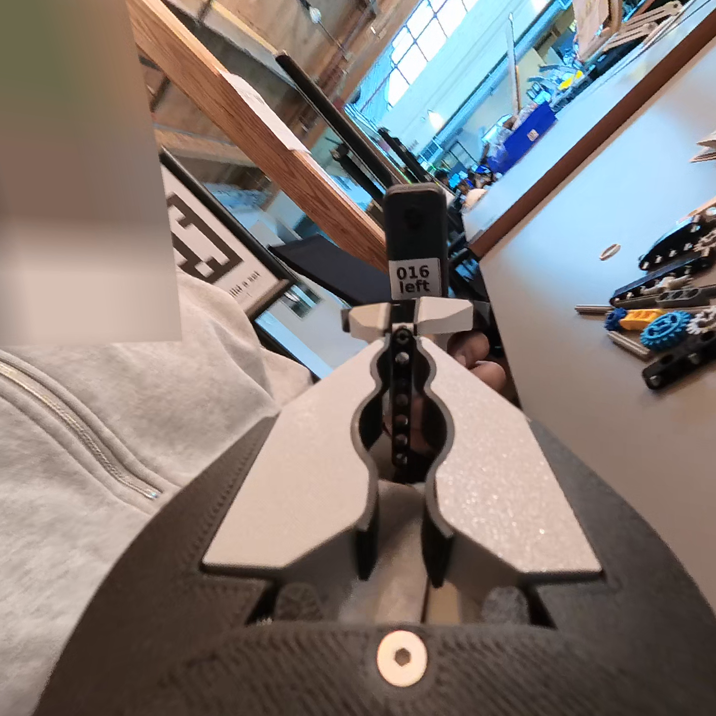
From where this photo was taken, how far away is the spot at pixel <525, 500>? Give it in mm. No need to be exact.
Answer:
70 millimeters.
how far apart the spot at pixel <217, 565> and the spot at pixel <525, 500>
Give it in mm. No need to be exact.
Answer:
53 millimeters.
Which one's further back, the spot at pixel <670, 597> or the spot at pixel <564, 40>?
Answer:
The spot at pixel <564, 40>.
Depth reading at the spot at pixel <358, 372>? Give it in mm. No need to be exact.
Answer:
111 millimeters.
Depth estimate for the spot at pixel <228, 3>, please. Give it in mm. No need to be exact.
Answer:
3812 millimeters.
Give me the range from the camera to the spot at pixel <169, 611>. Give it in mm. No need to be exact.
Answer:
60 millimeters.
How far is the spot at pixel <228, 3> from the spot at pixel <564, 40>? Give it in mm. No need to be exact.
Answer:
3792 millimeters.
